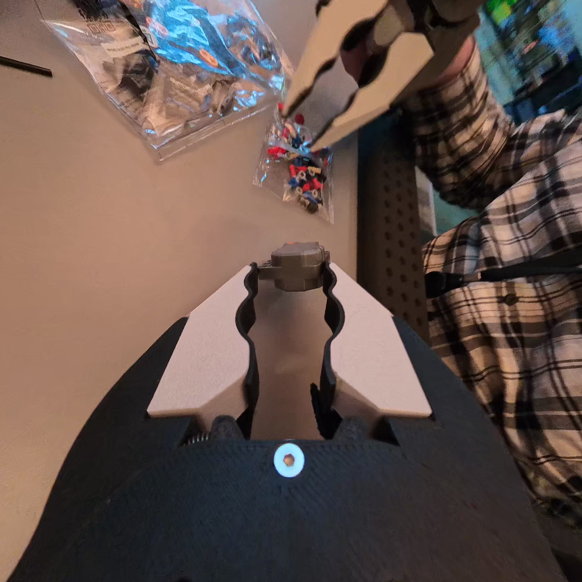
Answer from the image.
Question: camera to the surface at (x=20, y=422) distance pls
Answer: roughly 0.111m

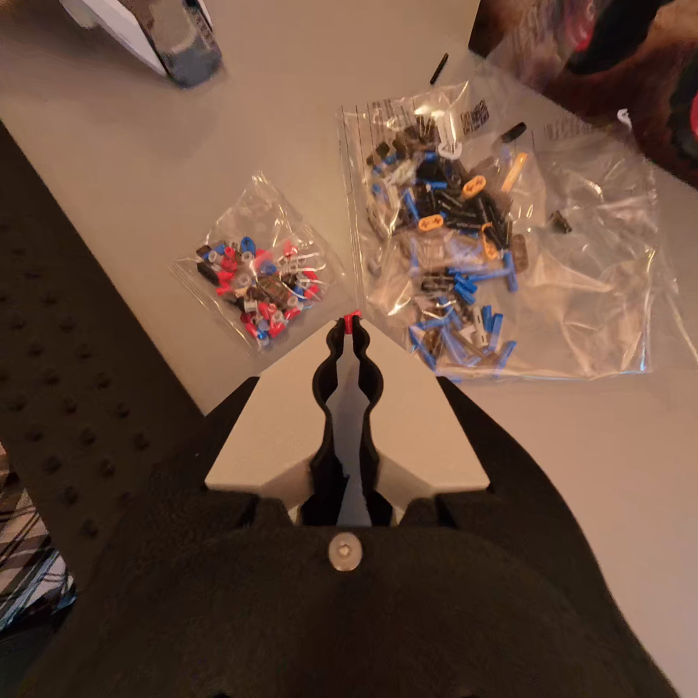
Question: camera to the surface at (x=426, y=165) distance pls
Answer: roughly 0.189m

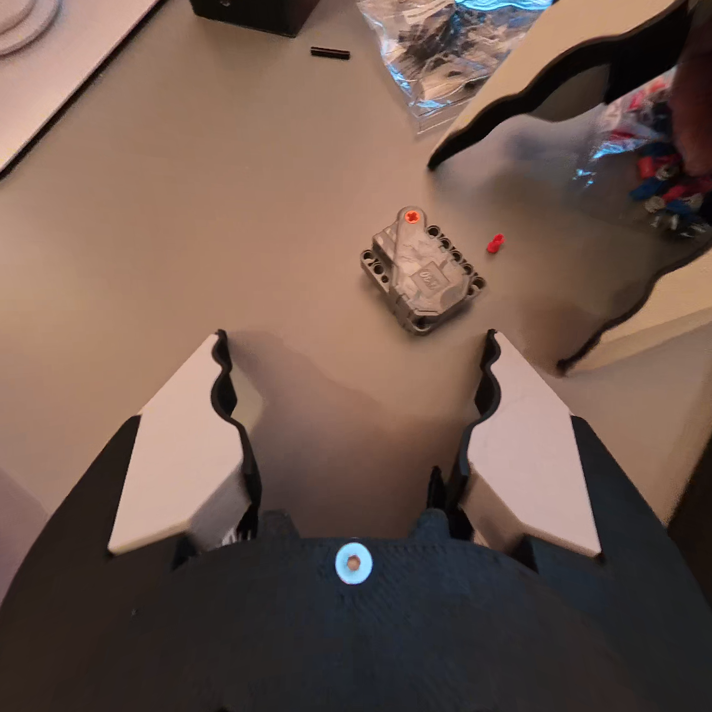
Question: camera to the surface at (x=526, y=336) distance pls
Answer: roughly 0.146m

